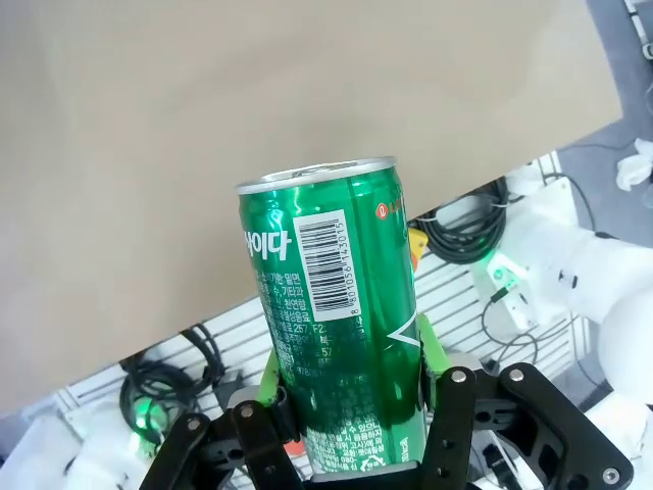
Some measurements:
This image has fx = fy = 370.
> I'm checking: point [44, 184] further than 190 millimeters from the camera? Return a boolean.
true
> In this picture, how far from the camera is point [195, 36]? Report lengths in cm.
32.5 centimeters from the camera.
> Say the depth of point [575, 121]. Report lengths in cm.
39.9 centimeters.
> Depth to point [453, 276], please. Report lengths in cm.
I'd say 58.2 centimeters.
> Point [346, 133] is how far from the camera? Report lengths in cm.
Depth: 37.5 centimeters.
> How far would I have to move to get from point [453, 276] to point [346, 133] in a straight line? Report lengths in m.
Roughly 0.323 meters.
